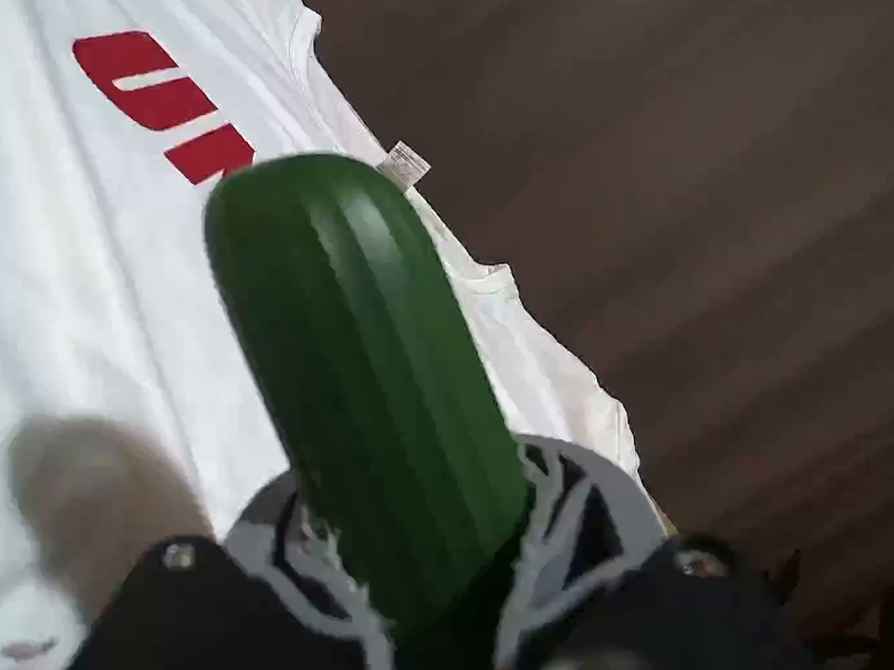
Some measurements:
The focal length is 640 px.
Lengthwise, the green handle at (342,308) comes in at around 6.7 cm.
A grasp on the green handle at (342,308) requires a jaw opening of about 3.0 cm.
